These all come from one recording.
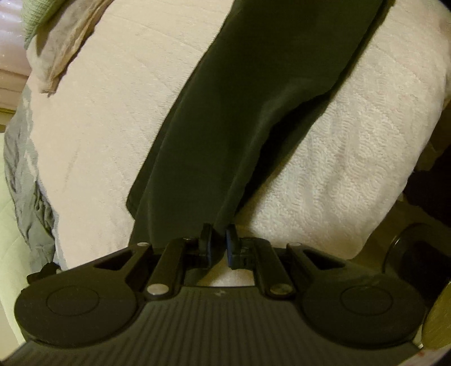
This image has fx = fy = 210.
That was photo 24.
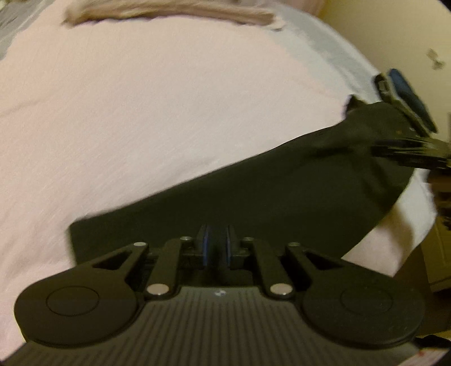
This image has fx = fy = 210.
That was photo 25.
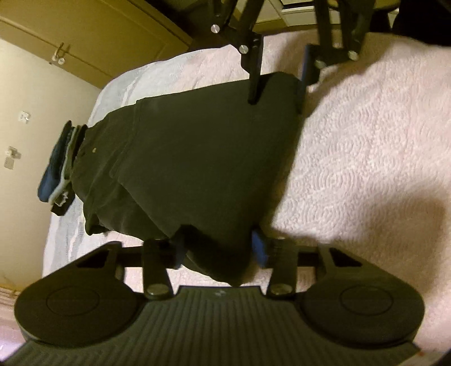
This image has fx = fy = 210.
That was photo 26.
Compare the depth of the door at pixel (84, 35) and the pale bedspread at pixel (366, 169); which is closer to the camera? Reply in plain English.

Between the pale bedspread at pixel (366, 169) and the door at pixel (84, 35), the nearer to the camera turns out to be the pale bedspread.

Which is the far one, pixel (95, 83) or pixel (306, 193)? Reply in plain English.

Between pixel (95, 83) and pixel (306, 193), the more distant from the lens is pixel (95, 83).

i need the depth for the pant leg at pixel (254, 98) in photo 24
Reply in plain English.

From the look of it, the pant leg at pixel (254, 98) in photo 24 is 21.6 cm from the camera.

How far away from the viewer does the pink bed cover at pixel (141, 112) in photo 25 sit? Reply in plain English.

Seen from the camera, the pink bed cover at pixel (141, 112) in photo 25 lies at a depth of 31.6 cm.

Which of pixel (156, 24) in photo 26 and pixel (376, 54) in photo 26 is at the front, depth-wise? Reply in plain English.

The nearer to the camera, of pixel (156, 24) in photo 26 and pixel (376, 54) in photo 26, is pixel (376, 54) in photo 26.

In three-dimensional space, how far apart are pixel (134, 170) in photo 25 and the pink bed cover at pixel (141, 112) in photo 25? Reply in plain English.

The segment joining pixel (134, 170) in photo 25 and the pink bed cover at pixel (141, 112) in photo 25 has a length of 11.1 cm.

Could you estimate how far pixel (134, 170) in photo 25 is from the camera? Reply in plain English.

The depth of pixel (134, 170) in photo 25 is 27.0 cm.

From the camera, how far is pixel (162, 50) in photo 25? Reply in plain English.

The camera is separated from pixel (162, 50) in photo 25 by 41.0 cm.

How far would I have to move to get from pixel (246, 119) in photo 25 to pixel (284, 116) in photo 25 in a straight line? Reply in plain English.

The distance separating pixel (246, 119) in photo 25 and pixel (284, 116) in photo 25 is roughly 9.0 cm.

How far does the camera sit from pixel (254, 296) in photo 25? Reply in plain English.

The image puts pixel (254, 296) in photo 25 at a depth of 6.0 cm.

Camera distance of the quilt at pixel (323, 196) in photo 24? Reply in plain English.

The camera is separated from the quilt at pixel (323, 196) in photo 24 by 19.9 cm.

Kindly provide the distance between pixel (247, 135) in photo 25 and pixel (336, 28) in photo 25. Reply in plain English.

The actual distance between pixel (247, 135) in photo 25 and pixel (336, 28) in photo 25 is close to 229.8 cm.

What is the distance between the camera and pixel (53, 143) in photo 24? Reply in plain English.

From the look of it, pixel (53, 143) in photo 24 is 50.8 cm from the camera.

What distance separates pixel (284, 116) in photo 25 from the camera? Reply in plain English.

The scene depth at pixel (284, 116) in photo 25 is 39.3 cm.

